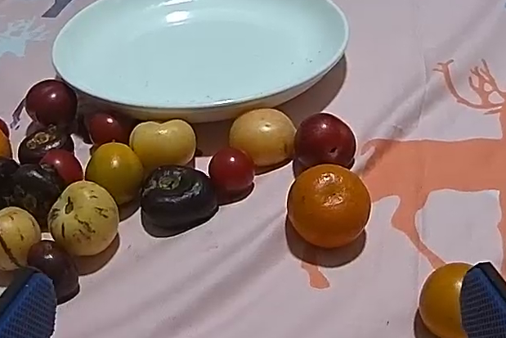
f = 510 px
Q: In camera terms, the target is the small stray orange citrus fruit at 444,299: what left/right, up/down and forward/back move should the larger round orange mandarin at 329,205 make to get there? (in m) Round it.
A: 0.05 m to the right; 0.04 m down; 0.05 m back
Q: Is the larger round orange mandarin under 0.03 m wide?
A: nope
